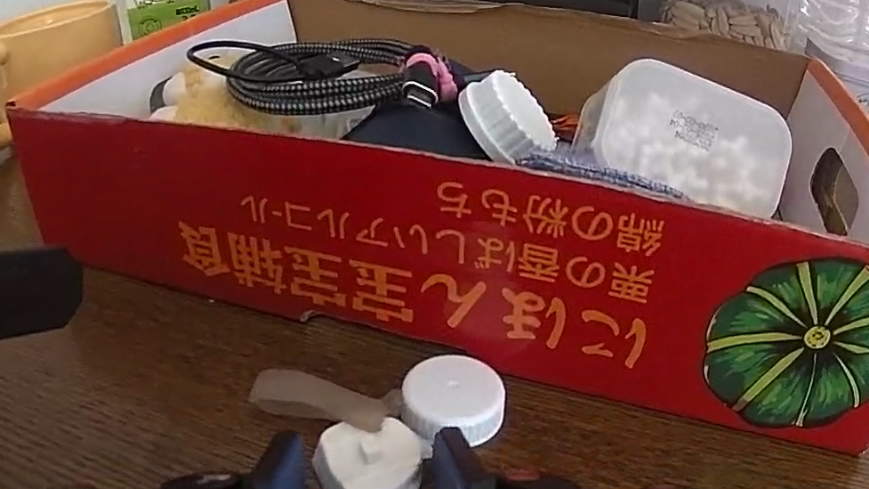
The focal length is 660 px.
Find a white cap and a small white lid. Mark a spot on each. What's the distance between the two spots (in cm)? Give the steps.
White cap: at (502, 115), depth ~ 22.5 cm
Small white lid: at (448, 388), depth ~ 18.1 cm
Offset in the image plane ~ 9.2 cm
Depth offset = 22.5 - 18.1 = 4.4 cm
Straight-line distance = sqrt(offset in the image plane**2 + depth offset**2) = sqrt(9.2**2 + 4.4**2) = 10.2 cm
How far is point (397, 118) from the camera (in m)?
0.236
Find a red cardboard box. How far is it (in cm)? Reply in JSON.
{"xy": [794, 329], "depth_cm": 14.6}
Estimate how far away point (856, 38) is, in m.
0.384
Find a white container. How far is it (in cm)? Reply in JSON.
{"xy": [666, 123], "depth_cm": 18.2}
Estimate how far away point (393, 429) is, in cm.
15.9
